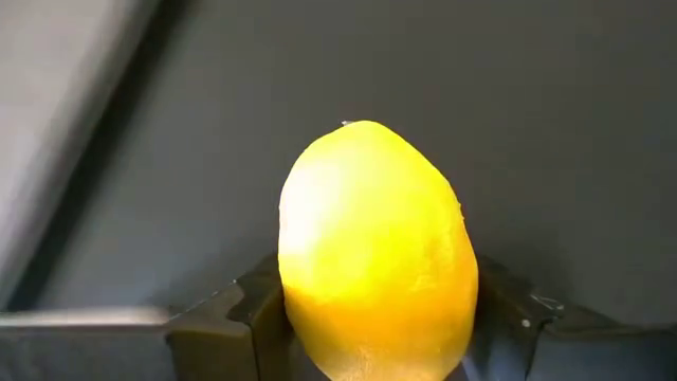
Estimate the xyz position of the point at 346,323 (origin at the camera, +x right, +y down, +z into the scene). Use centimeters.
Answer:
(0.1, 2.7, 7.2)

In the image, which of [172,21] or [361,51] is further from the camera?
[172,21]

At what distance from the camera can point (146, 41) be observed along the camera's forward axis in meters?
0.223

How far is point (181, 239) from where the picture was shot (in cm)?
20.4

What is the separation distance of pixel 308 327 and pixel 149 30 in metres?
0.232

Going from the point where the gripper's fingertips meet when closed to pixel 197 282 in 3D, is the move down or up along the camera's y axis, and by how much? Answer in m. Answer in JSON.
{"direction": "down", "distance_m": 0.032}

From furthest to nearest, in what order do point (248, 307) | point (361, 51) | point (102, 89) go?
point (102, 89)
point (361, 51)
point (248, 307)

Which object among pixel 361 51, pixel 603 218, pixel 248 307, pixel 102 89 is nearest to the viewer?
pixel 248 307

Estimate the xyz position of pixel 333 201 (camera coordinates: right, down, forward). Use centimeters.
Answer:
(-0.2, 0.2, 7.5)

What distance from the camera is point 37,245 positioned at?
218 millimetres

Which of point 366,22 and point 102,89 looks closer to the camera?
point 366,22

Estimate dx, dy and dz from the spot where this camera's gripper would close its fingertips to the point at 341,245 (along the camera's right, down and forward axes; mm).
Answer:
(-10, -8, -37)

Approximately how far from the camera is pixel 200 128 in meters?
0.211

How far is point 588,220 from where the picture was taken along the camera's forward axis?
0.154 meters

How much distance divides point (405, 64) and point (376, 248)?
0.467ft

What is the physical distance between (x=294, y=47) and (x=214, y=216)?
0.364 feet

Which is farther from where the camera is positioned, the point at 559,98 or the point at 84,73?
the point at 84,73

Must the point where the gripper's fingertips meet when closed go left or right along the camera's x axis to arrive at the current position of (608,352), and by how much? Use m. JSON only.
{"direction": "right", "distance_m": 0.025}

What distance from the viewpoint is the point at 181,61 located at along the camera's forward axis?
22.2 cm

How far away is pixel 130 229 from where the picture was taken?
0.214m

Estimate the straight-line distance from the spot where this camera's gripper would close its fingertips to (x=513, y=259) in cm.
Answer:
8.7

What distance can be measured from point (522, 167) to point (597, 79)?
54 millimetres

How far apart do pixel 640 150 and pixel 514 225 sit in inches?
2.51

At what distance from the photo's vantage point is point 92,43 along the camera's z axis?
0.221 m

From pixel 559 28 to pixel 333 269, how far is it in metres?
0.176

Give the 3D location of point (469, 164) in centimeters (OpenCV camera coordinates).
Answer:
(6.3, -1.5, 17.0)

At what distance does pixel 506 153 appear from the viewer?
0.166 metres
